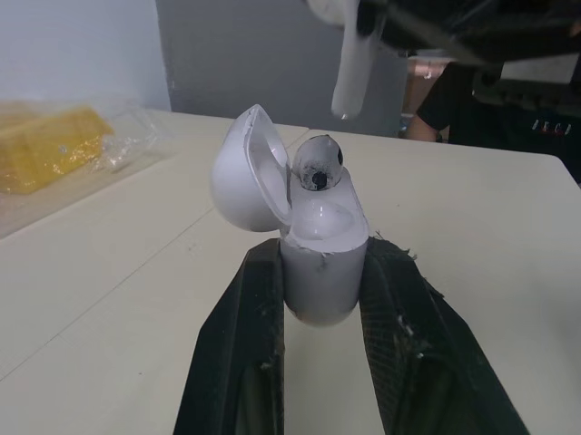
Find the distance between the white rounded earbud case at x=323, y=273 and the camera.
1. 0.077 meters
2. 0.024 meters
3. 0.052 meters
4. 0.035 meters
1
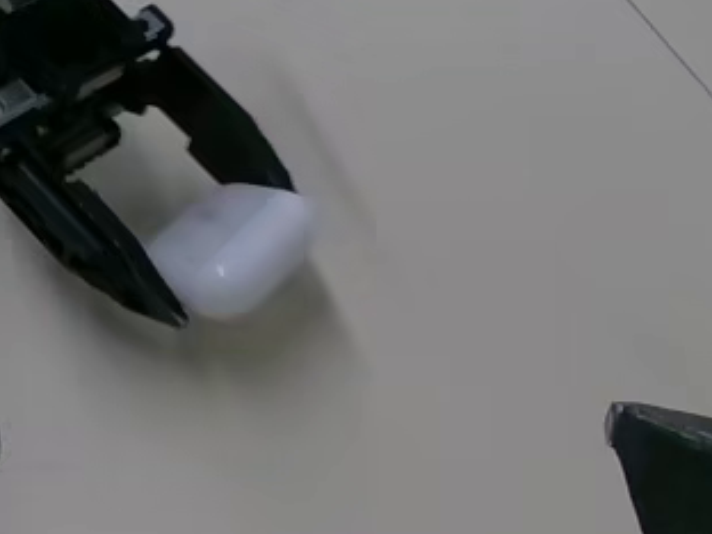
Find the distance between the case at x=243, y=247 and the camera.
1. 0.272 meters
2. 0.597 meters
1
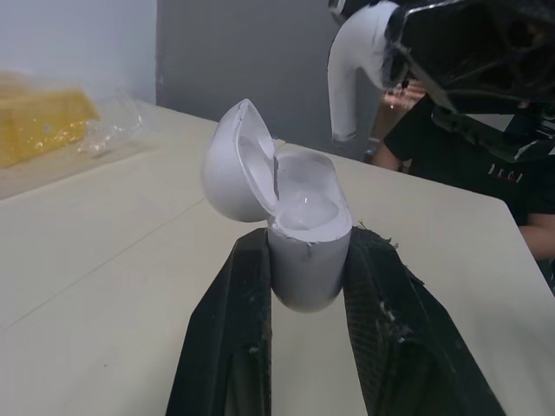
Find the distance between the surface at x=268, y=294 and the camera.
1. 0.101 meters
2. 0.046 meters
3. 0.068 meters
3
